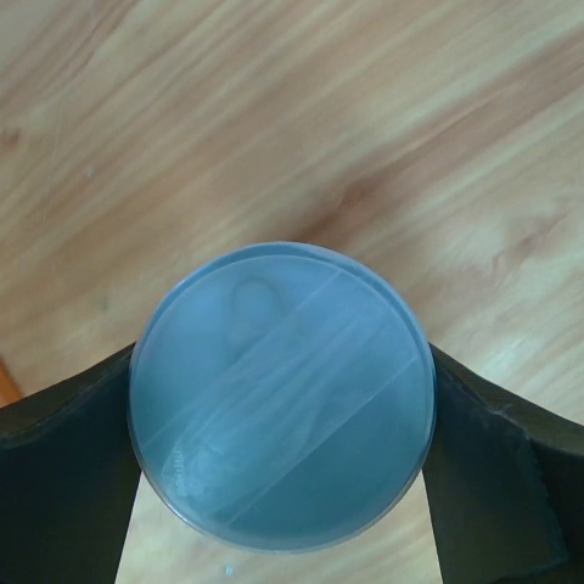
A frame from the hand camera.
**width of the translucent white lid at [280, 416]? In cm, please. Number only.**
7.0

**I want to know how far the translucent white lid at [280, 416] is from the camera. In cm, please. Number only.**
10.6

